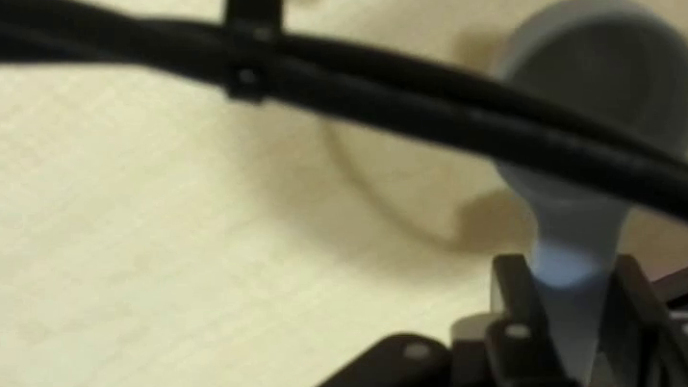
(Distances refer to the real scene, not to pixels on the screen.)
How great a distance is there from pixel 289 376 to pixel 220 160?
0.187 meters

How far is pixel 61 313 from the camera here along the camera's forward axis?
428 mm

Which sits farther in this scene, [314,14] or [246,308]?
[246,308]

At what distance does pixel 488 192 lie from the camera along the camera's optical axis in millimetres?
368

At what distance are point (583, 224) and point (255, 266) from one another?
0.275 meters

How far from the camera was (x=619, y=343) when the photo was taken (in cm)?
14.7

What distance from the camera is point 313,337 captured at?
44.9 centimetres

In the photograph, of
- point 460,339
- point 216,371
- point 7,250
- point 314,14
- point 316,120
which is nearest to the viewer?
point 460,339

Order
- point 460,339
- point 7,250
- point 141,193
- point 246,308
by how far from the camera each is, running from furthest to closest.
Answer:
point 246,308, point 7,250, point 141,193, point 460,339

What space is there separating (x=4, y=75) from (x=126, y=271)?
0.126 meters

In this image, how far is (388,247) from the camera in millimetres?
395

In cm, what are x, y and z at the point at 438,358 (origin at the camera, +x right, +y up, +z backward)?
(1.6, -2.9, -12.0)

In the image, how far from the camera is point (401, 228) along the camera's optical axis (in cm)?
38.5

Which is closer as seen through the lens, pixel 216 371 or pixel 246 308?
pixel 246 308

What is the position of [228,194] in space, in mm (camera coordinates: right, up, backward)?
(-57, -1, -367)

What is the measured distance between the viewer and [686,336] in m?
0.119

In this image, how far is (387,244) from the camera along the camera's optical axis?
0.392 m

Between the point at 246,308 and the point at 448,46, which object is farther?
the point at 246,308

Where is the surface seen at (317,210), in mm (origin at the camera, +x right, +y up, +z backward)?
(-13, -9, -375)

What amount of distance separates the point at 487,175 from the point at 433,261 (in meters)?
0.068

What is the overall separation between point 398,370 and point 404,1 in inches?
8.32

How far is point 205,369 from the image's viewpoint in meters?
0.469
